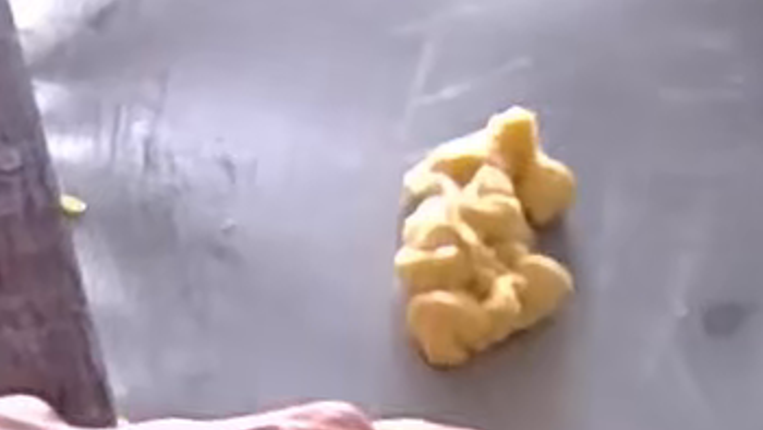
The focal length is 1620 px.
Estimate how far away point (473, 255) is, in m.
0.51
